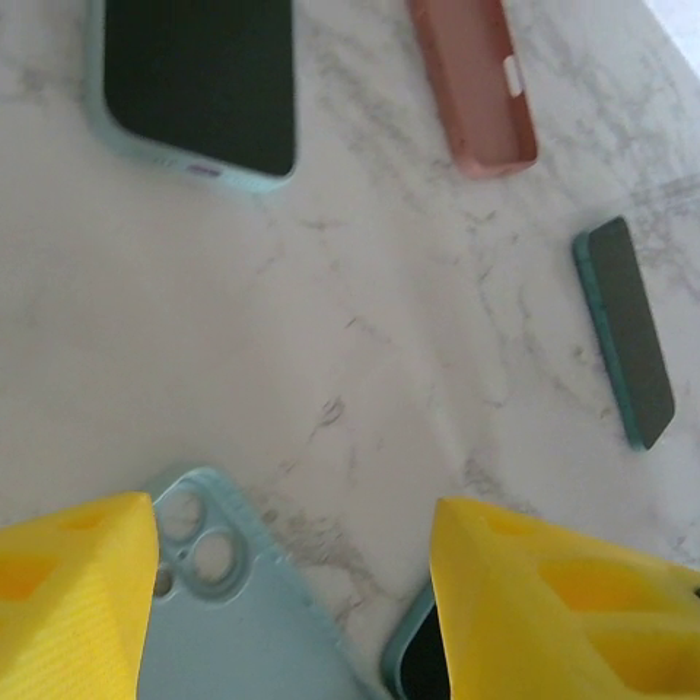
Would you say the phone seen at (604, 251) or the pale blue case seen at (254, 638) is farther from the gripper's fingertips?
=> The phone.
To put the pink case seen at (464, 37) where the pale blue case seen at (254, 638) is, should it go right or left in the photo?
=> Left.
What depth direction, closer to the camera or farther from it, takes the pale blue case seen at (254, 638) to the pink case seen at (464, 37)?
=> Farther.
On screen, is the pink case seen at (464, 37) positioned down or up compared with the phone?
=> Up.
